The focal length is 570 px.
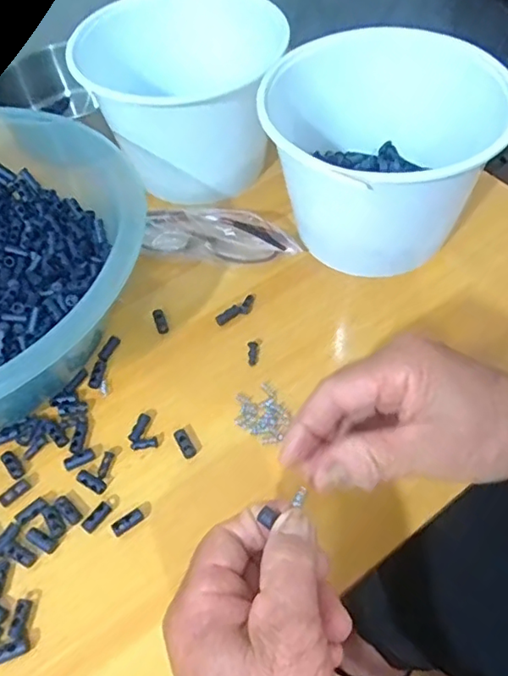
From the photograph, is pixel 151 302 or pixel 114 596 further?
pixel 151 302

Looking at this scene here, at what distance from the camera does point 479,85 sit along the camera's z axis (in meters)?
0.391

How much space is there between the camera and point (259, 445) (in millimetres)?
355

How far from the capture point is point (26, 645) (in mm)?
299

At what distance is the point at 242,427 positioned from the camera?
362mm

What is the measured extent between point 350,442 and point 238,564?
72 mm

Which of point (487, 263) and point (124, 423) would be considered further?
point (487, 263)

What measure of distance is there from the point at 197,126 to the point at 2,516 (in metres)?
0.285

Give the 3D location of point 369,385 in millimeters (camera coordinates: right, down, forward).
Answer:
(51, 21, 252)

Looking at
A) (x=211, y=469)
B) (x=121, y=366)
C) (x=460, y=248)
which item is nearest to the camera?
(x=211, y=469)

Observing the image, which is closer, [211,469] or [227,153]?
[211,469]

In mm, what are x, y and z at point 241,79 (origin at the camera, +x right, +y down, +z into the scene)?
(-10, -209, 455)

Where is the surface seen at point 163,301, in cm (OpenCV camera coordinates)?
(-6.7, -2.7, 42.1)

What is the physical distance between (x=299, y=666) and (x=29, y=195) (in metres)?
0.382

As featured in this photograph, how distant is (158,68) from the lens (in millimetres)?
474

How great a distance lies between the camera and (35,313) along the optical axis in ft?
1.240

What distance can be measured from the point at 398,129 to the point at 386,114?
16 millimetres

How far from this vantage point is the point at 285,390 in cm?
37.5

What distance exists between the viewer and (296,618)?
0.703 feet

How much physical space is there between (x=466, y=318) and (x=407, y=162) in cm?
14.9

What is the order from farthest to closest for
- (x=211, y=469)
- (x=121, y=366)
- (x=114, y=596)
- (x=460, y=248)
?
(x=460, y=248), (x=121, y=366), (x=211, y=469), (x=114, y=596)

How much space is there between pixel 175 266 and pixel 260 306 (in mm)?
78

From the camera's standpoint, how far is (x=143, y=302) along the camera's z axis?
1.380 feet
